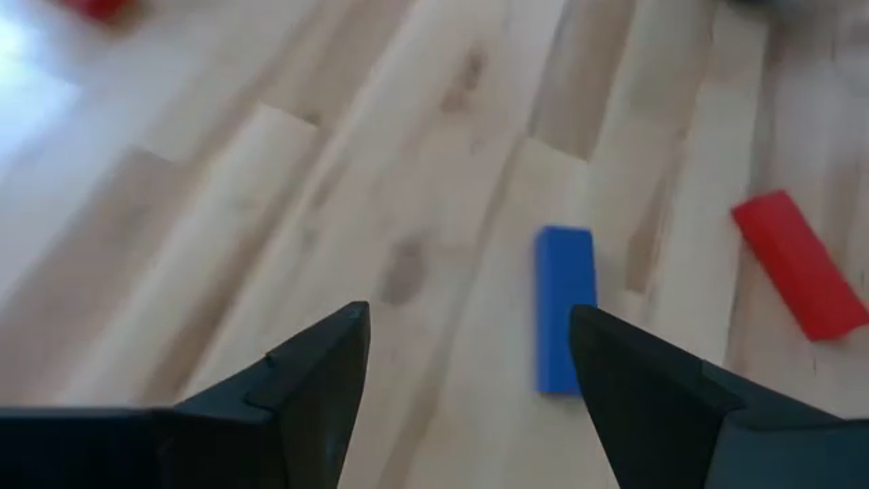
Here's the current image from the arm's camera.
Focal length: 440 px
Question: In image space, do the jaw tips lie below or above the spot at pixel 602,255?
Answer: The jaw tips appear below the spot at pixel 602,255 in the camera image.

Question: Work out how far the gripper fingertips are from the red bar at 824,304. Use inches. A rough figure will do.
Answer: Roughly 8 inches.

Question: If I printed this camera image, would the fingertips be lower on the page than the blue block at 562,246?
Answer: Yes.

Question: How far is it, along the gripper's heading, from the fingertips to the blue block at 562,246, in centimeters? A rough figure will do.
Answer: The blue block at 562,246: 10 centimeters.

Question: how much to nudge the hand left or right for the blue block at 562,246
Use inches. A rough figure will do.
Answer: I'd say 2 inches right.

